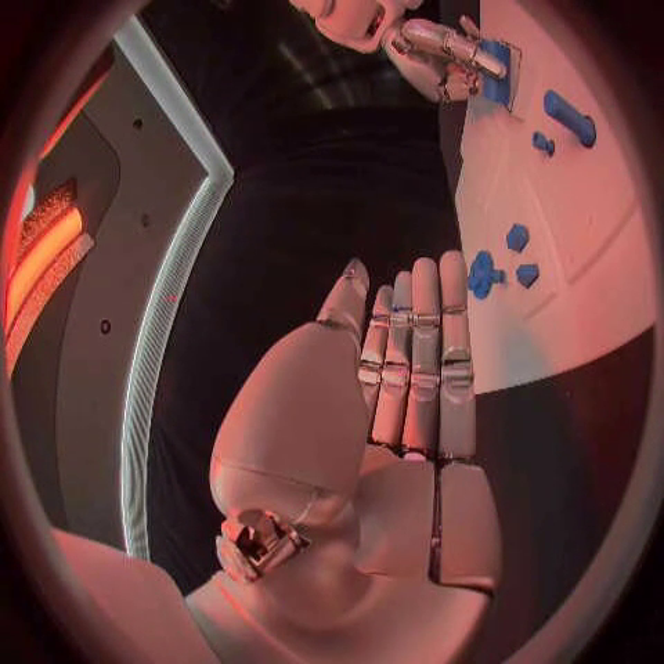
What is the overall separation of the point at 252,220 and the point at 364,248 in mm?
733

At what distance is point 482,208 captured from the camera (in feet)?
0.676

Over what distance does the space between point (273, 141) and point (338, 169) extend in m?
0.697

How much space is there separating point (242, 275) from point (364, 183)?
2.332ft

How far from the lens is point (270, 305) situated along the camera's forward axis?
0.761 meters

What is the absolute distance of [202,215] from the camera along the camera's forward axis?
3.698ft

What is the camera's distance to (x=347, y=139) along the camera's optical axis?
3.246 feet

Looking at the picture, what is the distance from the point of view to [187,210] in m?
1.018

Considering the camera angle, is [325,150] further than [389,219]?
Yes

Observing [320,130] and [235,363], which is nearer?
[235,363]

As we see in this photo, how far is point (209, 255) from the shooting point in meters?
1.050

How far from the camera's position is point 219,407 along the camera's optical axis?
707 mm

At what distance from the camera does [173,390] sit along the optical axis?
82.2cm

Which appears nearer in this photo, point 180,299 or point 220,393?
point 220,393

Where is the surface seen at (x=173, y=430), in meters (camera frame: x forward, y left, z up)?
(0.747, 0.874, -0.437)

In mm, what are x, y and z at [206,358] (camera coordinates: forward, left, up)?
(797, 624, -109)

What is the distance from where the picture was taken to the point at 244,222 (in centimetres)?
102.5

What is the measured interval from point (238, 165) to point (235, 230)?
0.783 metres

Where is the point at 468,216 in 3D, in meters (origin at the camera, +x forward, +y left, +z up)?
(0.267, -0.248, 0.169)

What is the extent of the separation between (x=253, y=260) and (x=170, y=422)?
87.2 cm

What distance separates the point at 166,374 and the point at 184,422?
34.7 centimetres
